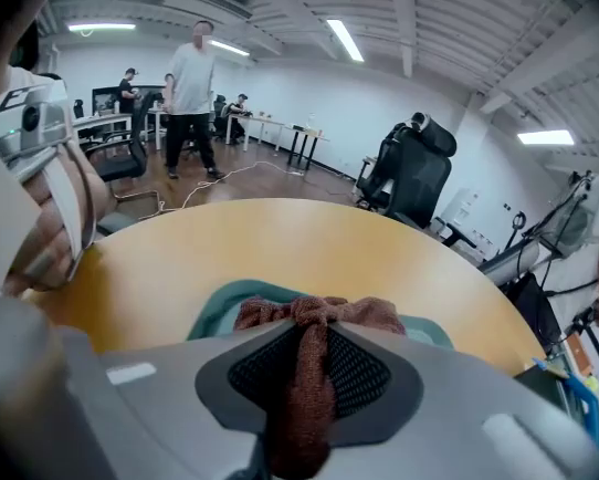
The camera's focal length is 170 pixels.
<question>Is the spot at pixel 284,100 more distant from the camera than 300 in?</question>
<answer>No</answer>
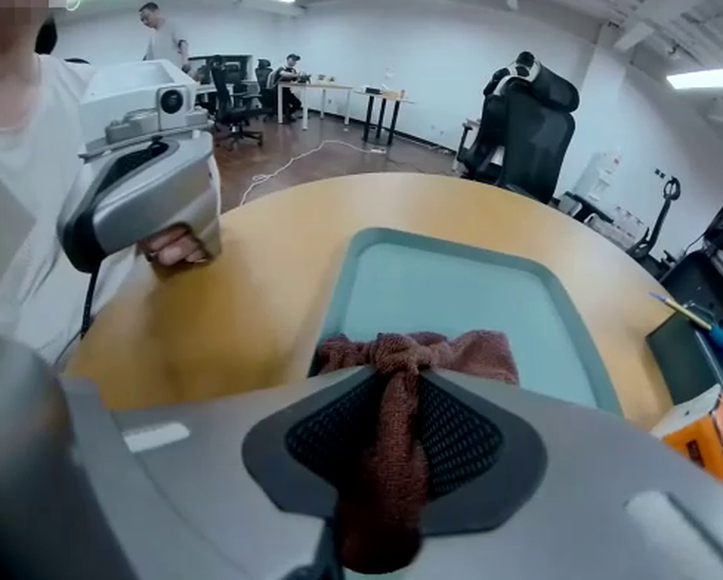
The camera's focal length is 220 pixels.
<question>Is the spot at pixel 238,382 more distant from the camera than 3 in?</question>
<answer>Yes</answer>
